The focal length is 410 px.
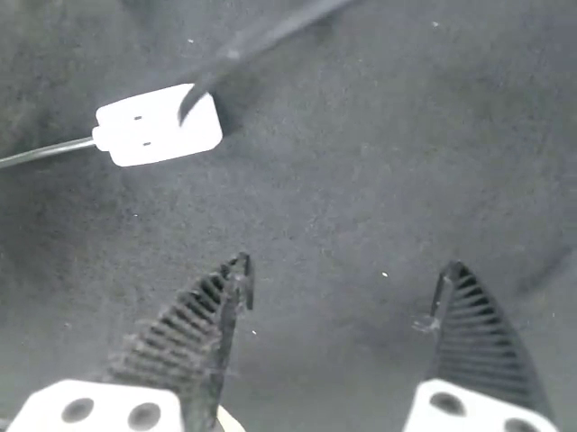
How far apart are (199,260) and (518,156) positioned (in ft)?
0.573

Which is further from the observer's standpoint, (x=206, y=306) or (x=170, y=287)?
(x=170, y=287)

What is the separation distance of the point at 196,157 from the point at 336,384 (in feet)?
0.555

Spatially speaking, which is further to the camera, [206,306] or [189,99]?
[189,99]

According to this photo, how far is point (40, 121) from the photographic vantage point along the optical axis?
20.4cm

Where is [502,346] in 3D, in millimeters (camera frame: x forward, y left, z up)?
(90, -45, -29)

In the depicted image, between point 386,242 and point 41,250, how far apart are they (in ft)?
0.638

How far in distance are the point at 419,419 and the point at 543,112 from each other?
0.566 ft

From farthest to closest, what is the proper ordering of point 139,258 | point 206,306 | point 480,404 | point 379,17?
1. point 139,258
2. point 379,17
3. point 206,306
4. point 480,404

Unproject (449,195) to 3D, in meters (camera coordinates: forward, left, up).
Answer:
(0.208, -0.078, 0.011)

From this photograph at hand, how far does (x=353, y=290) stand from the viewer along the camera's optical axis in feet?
0.765

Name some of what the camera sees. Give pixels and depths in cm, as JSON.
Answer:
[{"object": "white socket", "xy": [158, 126], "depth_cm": 18.3}]

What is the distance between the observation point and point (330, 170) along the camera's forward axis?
206mm

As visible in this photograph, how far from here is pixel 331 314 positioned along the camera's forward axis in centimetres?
24.1

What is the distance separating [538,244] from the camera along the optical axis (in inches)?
8.51

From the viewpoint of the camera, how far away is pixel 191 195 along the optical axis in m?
0.215

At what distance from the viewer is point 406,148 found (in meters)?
0.200

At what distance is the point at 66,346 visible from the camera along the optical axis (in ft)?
0.856
